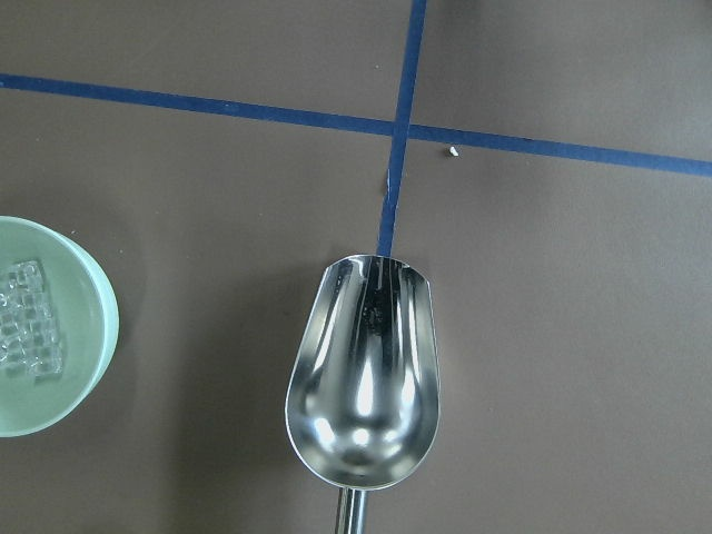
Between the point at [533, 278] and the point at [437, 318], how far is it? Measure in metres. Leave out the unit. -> 0.072
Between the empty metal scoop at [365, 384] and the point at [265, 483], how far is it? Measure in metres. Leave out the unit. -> 0.111
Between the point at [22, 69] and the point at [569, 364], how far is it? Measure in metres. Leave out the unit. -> 0.439
